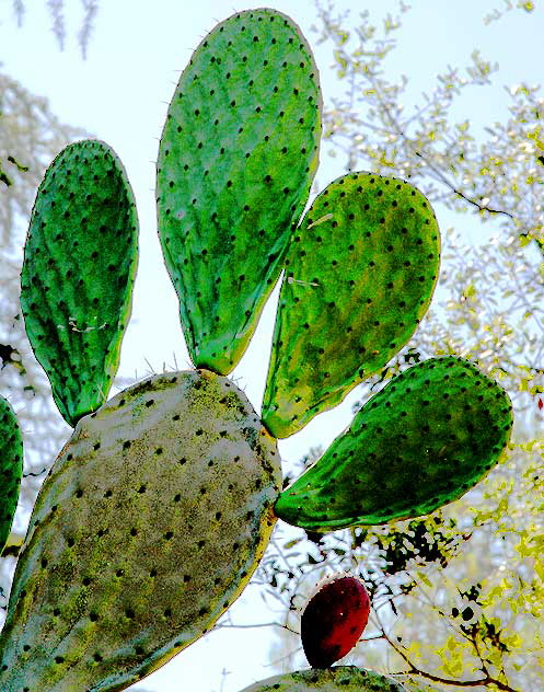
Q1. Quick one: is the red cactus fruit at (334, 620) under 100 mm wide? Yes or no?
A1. Yes

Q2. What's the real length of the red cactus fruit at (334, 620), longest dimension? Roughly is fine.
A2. 78 mm

